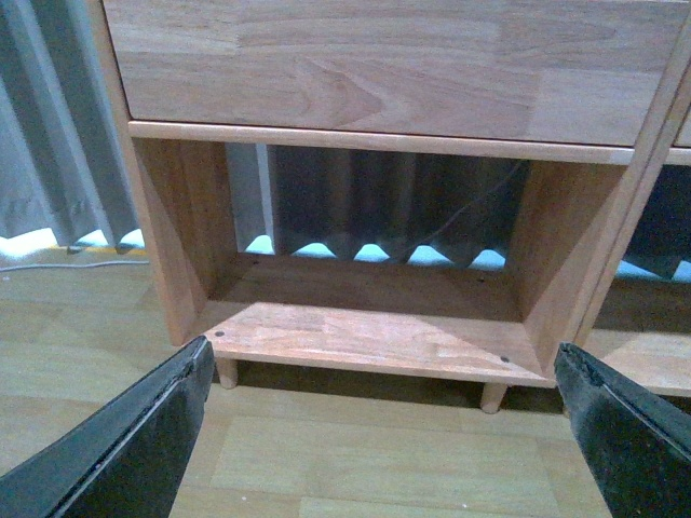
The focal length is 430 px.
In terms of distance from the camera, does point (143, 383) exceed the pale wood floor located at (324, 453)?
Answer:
No.
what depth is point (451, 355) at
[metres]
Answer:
Around 0.674 m.
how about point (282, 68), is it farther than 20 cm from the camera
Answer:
Yes.
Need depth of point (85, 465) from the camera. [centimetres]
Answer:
Around 6.3 cm.
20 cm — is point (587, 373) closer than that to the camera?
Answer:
Yes.
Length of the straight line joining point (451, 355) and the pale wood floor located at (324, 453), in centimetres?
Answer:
Around 25.0 cm.
